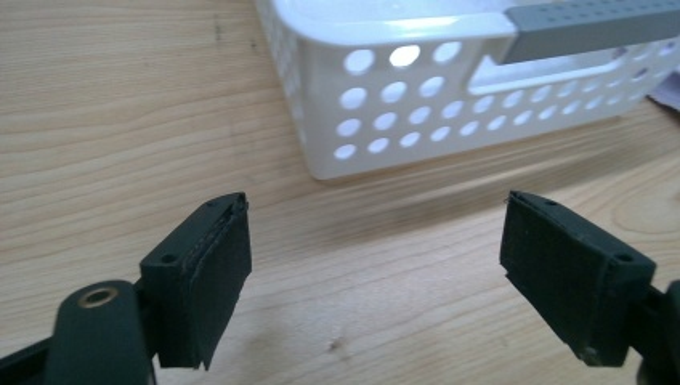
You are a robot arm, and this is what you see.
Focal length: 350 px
How far from the camera would you say point (x=547, y=111) is? No need to be exact. -> Its depth is about 17 centimetres.
How far from the camera would you say point (x=404, y=167) is? No need to be exact. -> Its depth is about 17 centimetres.
How far from the camera would you say point (x=199, y=178) is? No need to be exact. -> Its depth is about 16 centimetres.
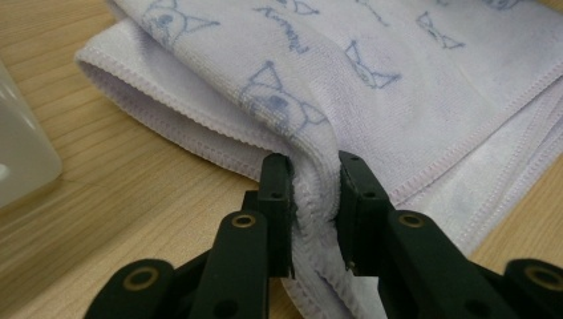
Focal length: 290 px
How far from the camera would you say point (x=399, y=116) is? No need to be exact. -> Its depth is about 10 centimetres.
How far from the camera would you say point (x=438, y=16) is? No need to be exact. -> Its depth is about 16 centimetres.
How far from the camera would you say point (x=117, y=145) is? No need to be exact. -> Its depth is about 12 centimetres.
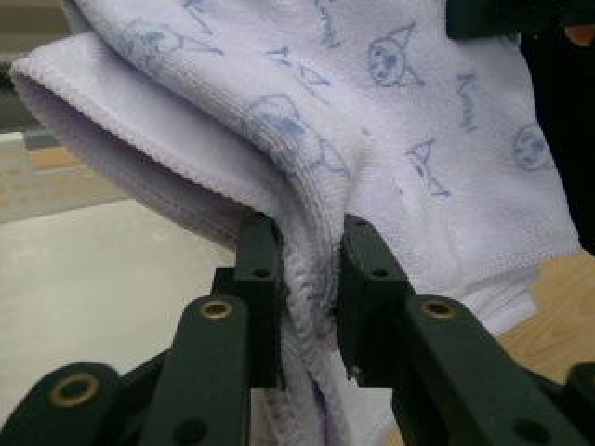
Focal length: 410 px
How far from the camera would you say point (x=251, y=194) is? No need to be exact. -> Its depth is about 10 centimetres.
How far from the camera would you say point (x=266, y=300) is? No need to be exact. -> Its depth is about 8 centimetres.
How far from the camera would you say point (x=225, y=355) is? No need to be exact. -> Its depth is about 6 centimetres.
